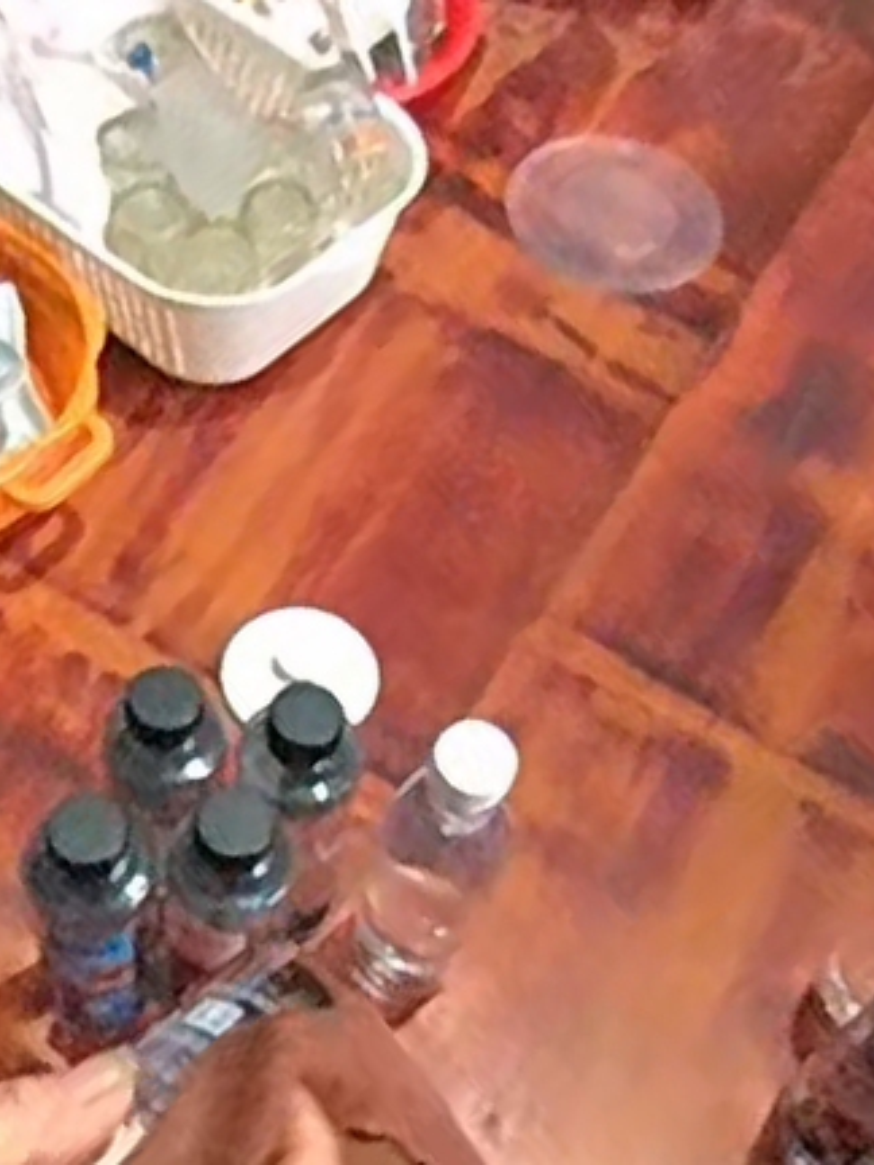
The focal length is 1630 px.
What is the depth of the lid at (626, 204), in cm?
112.2
